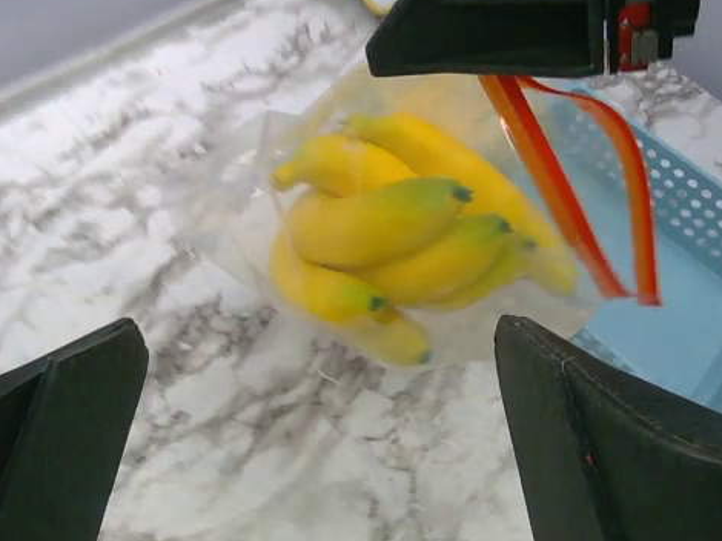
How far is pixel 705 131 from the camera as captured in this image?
0.679 m

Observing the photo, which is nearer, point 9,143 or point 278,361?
point 278,361

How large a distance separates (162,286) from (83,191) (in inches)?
5.01

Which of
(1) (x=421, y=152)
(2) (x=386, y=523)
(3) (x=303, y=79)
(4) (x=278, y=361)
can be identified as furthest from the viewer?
(3) (x=303, y=79)

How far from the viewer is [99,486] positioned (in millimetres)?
120

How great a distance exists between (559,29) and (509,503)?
38.7 cm

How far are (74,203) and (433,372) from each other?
35.9cm

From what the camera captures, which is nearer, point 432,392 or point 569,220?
point 569,220

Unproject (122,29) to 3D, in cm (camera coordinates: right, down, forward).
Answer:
(-26.4, -26.5, 64.9)

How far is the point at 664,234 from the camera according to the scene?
599 mm

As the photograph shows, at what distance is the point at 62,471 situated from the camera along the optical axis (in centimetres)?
10.4

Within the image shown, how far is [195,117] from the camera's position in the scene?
0.606 metres

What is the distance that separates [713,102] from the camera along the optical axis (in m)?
0.703

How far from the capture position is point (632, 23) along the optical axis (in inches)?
6.35

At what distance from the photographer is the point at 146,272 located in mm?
523

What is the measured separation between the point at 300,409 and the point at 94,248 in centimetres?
23.3

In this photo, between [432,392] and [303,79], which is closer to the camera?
[432,392]

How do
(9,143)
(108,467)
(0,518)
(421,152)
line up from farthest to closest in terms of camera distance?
(9,143)
(421,152)
(108,467)
(0,518)

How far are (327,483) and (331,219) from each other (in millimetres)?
250

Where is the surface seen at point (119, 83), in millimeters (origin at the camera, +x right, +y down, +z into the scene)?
(-253, -195, 616)

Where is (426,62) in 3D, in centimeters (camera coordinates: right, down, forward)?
(2.3, -7.2, 20.7)

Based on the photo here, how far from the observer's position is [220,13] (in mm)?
679

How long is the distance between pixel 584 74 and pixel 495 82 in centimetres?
3.8
